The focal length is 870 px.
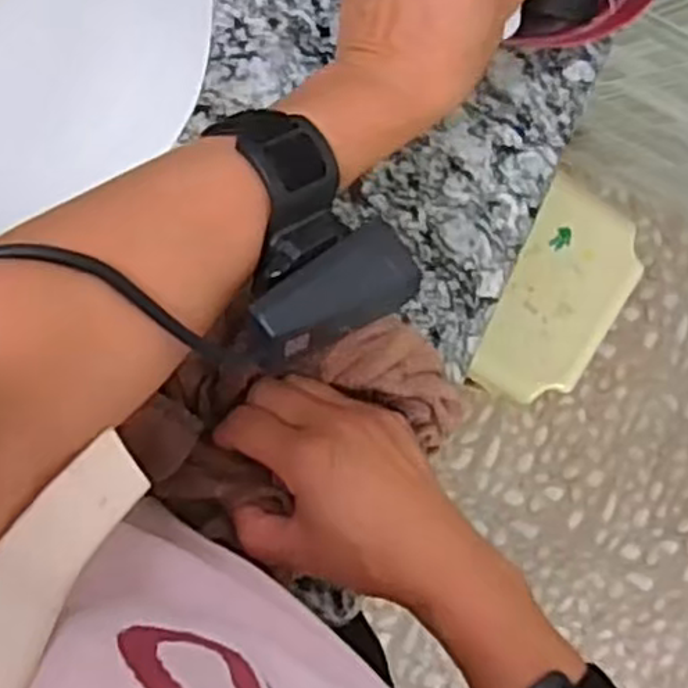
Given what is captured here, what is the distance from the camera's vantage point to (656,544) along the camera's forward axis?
5.045 feet

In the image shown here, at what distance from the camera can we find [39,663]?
0.220 m

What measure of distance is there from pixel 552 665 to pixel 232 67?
0.316m

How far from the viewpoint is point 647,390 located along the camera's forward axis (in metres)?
1.487

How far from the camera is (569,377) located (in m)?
1.179

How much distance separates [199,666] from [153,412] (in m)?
0.197

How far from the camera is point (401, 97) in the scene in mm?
355

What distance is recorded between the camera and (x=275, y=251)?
0.332 meters

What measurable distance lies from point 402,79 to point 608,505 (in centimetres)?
125.8

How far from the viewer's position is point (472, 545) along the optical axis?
417 millimetres

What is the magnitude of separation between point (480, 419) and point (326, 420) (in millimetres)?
1024

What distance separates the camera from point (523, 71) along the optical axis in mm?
477

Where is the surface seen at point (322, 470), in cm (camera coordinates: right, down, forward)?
(-1.2, 5.4, 40.7)

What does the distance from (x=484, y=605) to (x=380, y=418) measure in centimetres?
9.3

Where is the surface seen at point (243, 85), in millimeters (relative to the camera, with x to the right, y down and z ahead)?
(-54, -138, 444)

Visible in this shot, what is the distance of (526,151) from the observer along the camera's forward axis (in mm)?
485

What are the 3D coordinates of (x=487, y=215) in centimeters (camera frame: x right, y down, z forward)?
(7.8, -7.4, 48.8)
